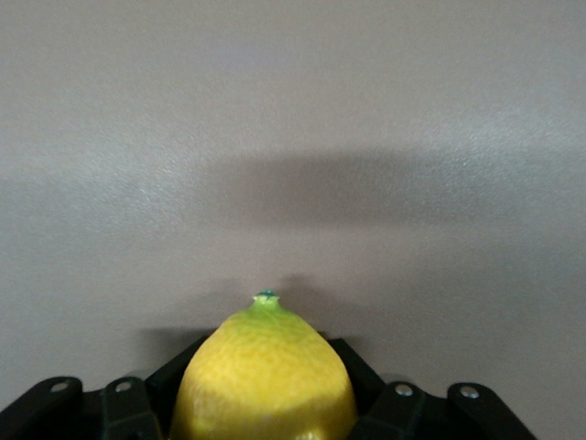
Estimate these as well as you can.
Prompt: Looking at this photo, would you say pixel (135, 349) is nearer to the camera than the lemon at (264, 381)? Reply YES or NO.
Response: NO.

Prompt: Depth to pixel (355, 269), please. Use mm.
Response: 151 mm.

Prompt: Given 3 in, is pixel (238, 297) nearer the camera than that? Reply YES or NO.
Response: NO.

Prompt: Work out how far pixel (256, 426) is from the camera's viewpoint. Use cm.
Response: 9 cm.

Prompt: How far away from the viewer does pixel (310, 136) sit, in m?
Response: 0.14 m.

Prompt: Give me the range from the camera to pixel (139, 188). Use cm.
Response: 14 cm.

